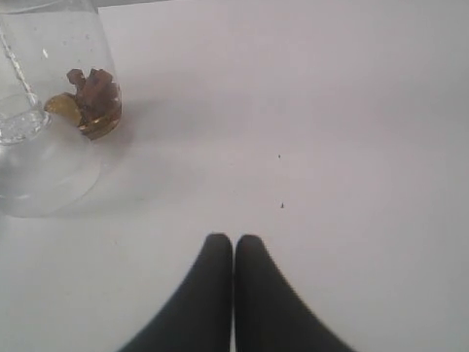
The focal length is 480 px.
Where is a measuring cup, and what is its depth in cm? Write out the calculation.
Location: (43, 30)
Opposite edges: (14, 66), (102, 28)
Span in the image = √((102 − 14)² + (66 − 28)²) = 96 px
Real span ≈ 8.3 cm
Depth = focal length × real span / span in the image = 480 × 8.3 / 96 = 41.5 cm
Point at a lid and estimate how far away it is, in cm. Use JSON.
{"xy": [37, 161], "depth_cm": 37.5}
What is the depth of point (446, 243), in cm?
30.4
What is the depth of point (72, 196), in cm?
39.4
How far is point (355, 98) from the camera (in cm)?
45.4
